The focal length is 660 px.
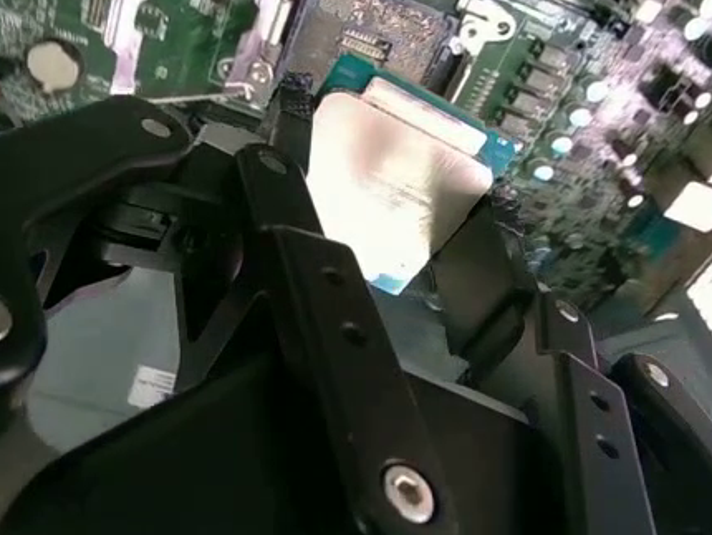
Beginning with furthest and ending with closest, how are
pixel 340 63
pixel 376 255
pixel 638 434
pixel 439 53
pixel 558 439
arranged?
pixel 439 53
pixel 376 255
pixel 340 63
pixel 638 434
pixel 558 439

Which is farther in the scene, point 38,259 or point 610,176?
point 610,176

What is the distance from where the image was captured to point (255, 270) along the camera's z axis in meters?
0.090

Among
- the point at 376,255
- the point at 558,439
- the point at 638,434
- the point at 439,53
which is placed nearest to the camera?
the point at 558,439

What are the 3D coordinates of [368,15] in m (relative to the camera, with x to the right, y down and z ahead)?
(0.005, -0.095, 0.242)

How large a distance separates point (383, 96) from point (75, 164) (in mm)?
69

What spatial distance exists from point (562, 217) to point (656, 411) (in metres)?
0.209

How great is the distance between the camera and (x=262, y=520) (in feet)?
0.205

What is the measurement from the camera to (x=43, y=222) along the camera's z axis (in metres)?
0.078

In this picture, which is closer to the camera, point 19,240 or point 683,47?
point 19,240

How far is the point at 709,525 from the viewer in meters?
0.094

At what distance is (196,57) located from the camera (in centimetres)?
25.6

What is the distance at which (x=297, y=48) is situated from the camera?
249 mm

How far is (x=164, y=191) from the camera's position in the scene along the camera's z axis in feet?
0.320

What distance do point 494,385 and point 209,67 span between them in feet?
0.633

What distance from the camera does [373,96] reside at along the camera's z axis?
13.5cm

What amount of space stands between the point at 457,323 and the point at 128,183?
77 millimetres

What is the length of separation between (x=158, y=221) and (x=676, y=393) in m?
0.089

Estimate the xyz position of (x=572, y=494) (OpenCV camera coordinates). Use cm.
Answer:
(2.4, 2.5, 7.6)

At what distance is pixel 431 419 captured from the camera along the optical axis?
0.084 m

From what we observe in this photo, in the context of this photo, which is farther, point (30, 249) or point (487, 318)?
point (487, 318)

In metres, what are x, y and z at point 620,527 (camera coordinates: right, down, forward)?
(0.029, 0.028, 0.075)

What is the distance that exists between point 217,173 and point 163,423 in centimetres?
5.3
